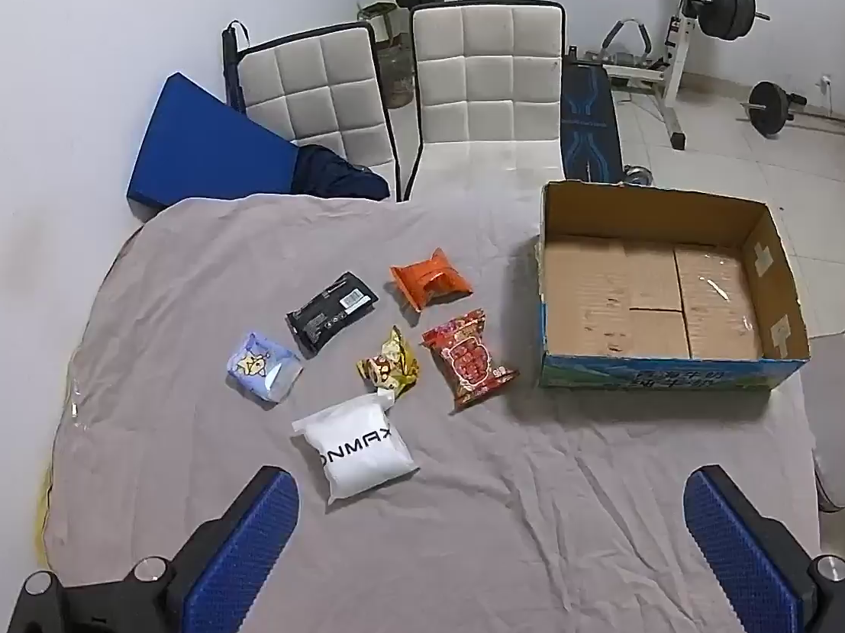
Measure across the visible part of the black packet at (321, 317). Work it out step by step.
Real size ≈ 12.0 cm
Edges: (296, 337), (364, 284)
Size in the image = √((364 − 296)² + (337 − 284)²) = 86 px
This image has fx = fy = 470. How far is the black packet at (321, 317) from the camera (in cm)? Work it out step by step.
Distance from the camera = focal length × real size / size in the image = 470 × 12.0 / 86 = 65.6 cm
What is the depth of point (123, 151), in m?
0.65
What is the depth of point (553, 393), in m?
0.57
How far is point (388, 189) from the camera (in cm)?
118.6
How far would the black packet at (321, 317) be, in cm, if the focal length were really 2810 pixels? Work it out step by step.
Distance from the camera = focal length × real size / size in the image = 2810 × 12.0 / 86 = 392.1 cm
